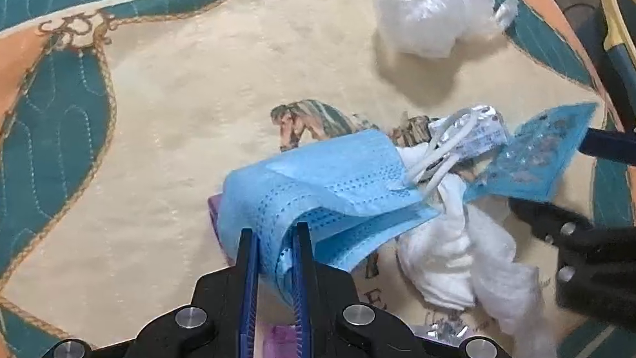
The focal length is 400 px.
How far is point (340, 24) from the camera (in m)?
0.256
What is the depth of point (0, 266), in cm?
16.8
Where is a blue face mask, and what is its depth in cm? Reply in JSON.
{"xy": [342, 186], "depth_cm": 13.1}
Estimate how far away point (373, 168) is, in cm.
13.7
